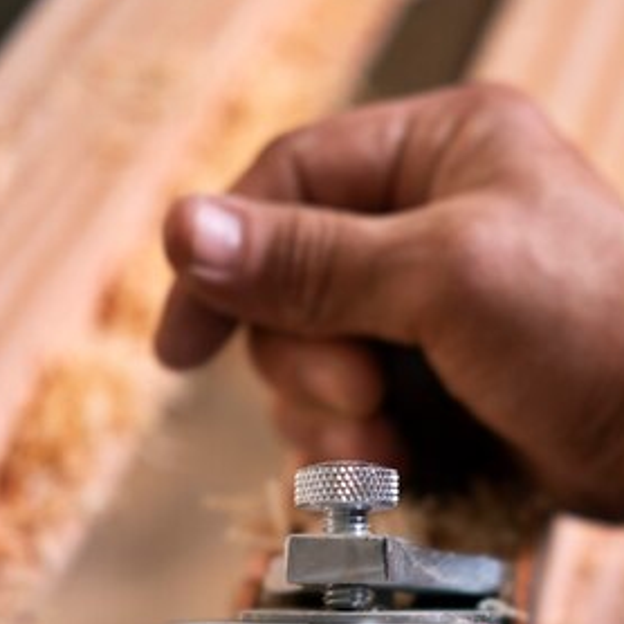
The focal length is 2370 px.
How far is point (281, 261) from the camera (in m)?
0.610
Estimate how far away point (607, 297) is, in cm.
59.6
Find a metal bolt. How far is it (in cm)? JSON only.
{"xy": [346, 510], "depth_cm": 46.5}
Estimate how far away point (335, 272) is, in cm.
60.7
